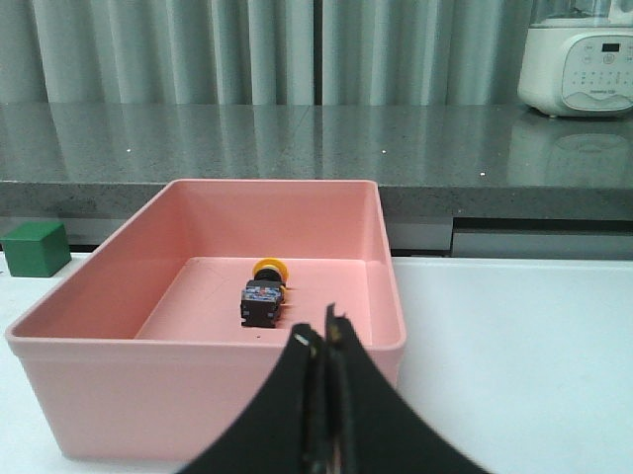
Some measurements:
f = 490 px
The lateral offset of the pink bin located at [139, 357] from the gripper fingertips is 10.5 cm to the left.
Relative to the camera, the pink bin sits at a depth of 28.5 cm.
